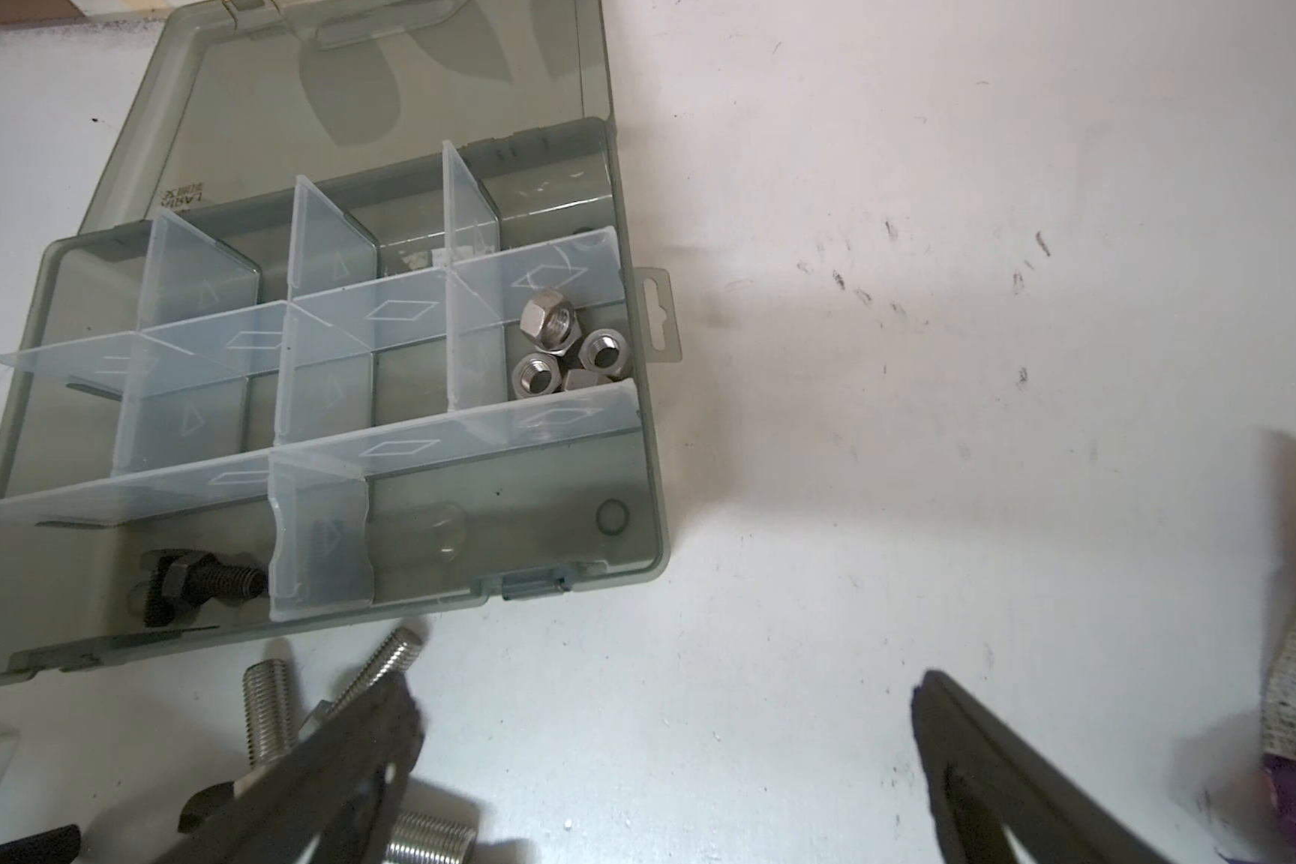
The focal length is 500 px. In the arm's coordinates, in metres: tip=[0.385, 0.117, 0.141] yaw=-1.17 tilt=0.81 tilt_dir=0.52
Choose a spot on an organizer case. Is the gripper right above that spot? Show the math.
Organizer case: pixel (535, 535)
Going straight down, the gripper lands at: (692, 654)
Gap right in the image ≈ -0.071 m
Gap up in the image ≈ 0.047 m
Image right, in the arm's axes = (cos(yaw), sin(yaw)) = (cos(-1.17), sin(-1.17)) = (0.390, -0.921)
Image up, in the arm's axes = (-sin(yaw), cos(yaw)) = (0.921, 0.390)
Move = gap right · image right + gap up · image up = -0.071 · (0.390, -0.921) + 0.047 · (0.921, 0.390) = (0.016, 0.084) m
Goal = tip + move = (0.385, 0.117) + (0.016, 0.084) = (0.401, 0.201) m
Distance to move = √(0.016² + 0.084²) = 0.086 m
Lined up (within 0.02 m)? 0.086 ≥ 0.02, so no
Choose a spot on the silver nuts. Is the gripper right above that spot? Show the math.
Silver nuts: pixel (562, 344)
Going straight down, the gripper lands at: (692, 654)
Gap right in the image ≈ -0.061 m
Gap up in the image ≈ 0.130 m
Image right, in the arm's axes = (cos(yaw), sin(yaw)) = (cos(-1.17), sin(-1.17)) = (0.390, -0.921)
Image up, in the arm's axes = (-sin(yaw), cos(yaw)) = (0.921, 0.390)
Move = gap right · image right + gap up · image up = -0.061 · (0.390, -0.921) + 0.130 · (0.921, 0.390) = (0.096, 0.107) m
Goal = tip + move = (0.385, 0.117) + (0.096, 0.107) = (0.481, 0.224) m
Distance to move = √(0.096² + 0.107²) = 0.144 m
Lined up (within 0.02 m)? 0.144 ≥ 0.02, so no
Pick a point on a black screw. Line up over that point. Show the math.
Black screw: pixel (198, 584)
Going straight down, the gripper lands at: (692, 654)
Gap right in the image ≈ -0.231 m
Gap up in the image ≈ 0.025 m
Image right, in the arm's axes = (cos(yaw), sin(yaw)) = (cos(-1.17), sin(-1.17)) = (0.390, -0.921)
Image up, in the arm's axes = (-sin(yaw), cos(yaw)) = (0.921, 0.390)
Move = gap right · image right + gap up · image up = -0.231 · (0.390, -0.921) + 0.025 · (0.921, 0.390) = (-0.067, 0.223) m
Goal = tip + move = (0.385, 0.117) + (-0.067, 0.223) = (0.318, 0.340) m
Distance to move = √((-0.067)² + 0.223²) = 0.233 m
Lined up before moving (within 0.02 m)? 0.233 ≥ 0.02, so no
